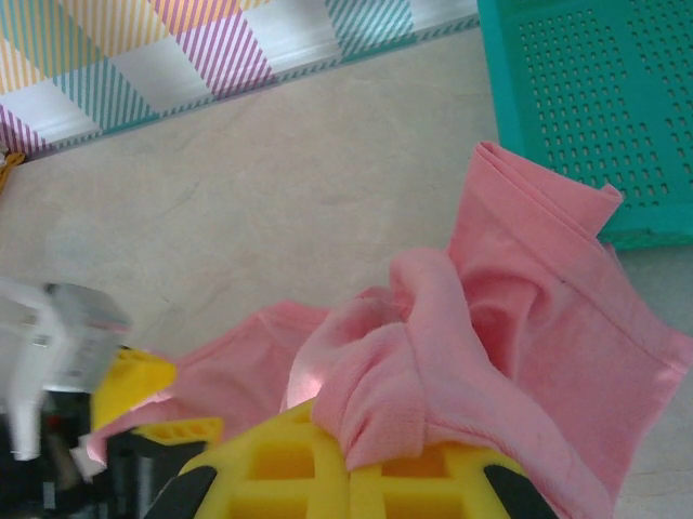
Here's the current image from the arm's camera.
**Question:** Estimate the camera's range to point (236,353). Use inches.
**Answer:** 14.2

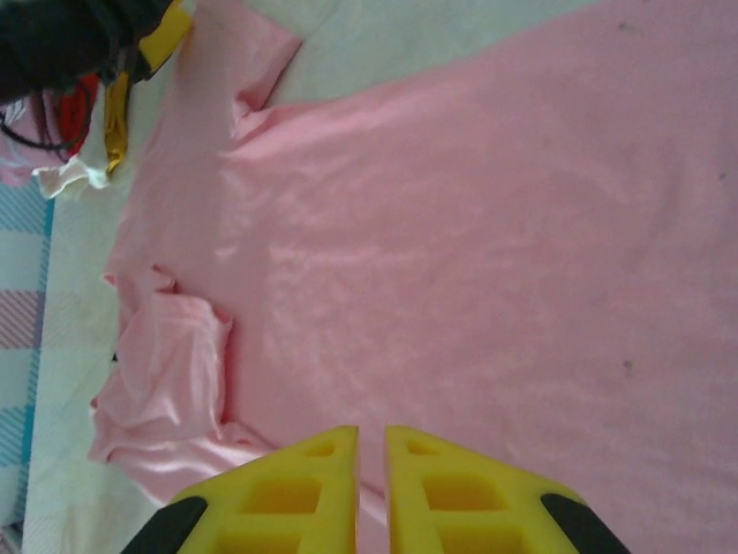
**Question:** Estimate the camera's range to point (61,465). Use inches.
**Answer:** 21.5

